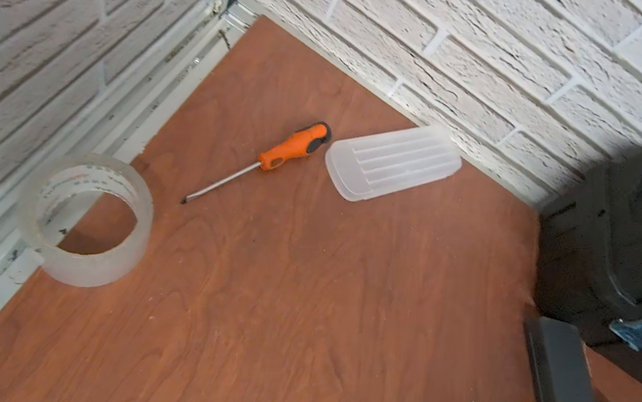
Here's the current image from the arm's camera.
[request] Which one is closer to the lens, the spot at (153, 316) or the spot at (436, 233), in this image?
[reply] The spot at (153, 316), it seems.
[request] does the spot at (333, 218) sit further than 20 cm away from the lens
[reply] Yes.
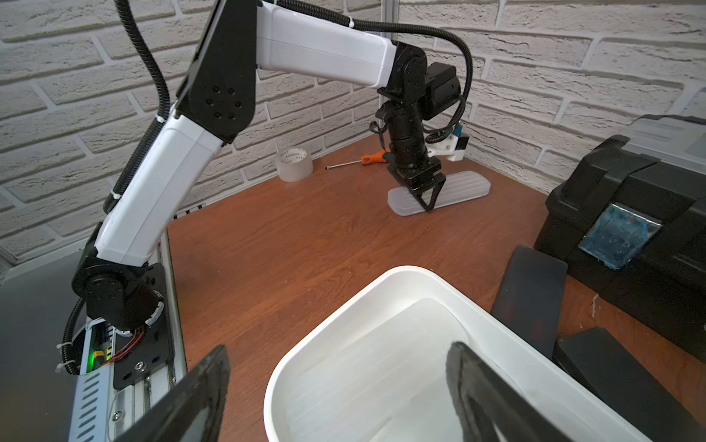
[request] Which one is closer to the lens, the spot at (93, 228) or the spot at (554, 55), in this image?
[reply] The spot at (554, 55), it seems.
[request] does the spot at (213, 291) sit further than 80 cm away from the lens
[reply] No.
